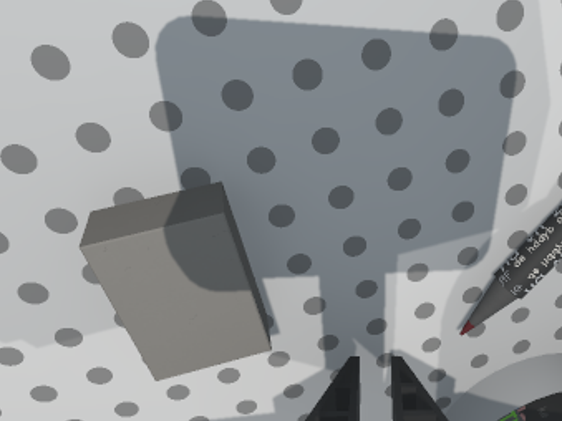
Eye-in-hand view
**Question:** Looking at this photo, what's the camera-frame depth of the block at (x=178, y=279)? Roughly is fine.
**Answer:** 0.11 m

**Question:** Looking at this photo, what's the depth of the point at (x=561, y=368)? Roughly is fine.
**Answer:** 0.15 m

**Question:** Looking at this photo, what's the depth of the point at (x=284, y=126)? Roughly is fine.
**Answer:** 0.11 m

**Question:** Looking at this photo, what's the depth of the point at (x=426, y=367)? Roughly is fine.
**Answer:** 0.15 m

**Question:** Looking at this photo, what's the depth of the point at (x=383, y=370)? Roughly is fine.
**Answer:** 0.15 m

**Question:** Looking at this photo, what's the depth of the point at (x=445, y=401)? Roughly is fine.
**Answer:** 0.16 m

